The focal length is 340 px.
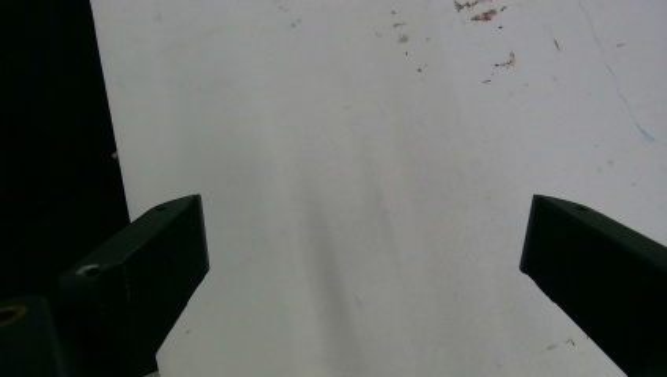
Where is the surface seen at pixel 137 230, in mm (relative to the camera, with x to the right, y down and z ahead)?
(-44, 9, 76)

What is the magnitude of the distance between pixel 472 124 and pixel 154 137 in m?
0.190

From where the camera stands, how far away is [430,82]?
20.7 centimetres

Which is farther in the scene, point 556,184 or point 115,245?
point 556,184

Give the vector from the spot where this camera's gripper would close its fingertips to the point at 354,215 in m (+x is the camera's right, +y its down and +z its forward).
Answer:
(0.004, 0.009, 0.083)

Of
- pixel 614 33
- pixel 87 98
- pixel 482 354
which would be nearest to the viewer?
pixel 482 354

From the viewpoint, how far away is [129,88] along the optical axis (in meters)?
0.210

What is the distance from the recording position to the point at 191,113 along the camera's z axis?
0.207m

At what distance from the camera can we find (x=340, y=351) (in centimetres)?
18.4

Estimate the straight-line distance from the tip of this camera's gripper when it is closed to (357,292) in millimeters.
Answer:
92

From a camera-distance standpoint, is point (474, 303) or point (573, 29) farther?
point (573, 29)

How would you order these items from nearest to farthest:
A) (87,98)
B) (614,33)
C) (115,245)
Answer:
(115,245)
(614,33)
(87,98)

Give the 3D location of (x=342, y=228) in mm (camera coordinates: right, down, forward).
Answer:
(5, 23, 194)

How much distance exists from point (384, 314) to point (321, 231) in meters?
0.057

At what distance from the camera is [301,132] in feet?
0.667

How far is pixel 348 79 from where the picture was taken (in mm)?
208

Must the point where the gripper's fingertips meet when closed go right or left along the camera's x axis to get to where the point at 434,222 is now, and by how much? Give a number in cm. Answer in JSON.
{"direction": "right", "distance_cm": 4.9}

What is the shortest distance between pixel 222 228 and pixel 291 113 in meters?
0.079

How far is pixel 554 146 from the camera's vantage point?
19.9cm

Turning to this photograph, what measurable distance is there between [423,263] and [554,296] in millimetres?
103

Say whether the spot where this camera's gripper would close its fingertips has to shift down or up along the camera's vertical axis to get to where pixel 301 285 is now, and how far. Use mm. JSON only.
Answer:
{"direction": "down", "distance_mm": 47}

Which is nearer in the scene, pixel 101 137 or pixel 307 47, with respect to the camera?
pixel 307 47

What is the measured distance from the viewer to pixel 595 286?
0.075 m

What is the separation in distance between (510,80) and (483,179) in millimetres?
65

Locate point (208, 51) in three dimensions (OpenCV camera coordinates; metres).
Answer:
(-0.078, -0.086, 0.213)

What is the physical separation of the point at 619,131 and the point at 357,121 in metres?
0.154

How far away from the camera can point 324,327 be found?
0.186 m
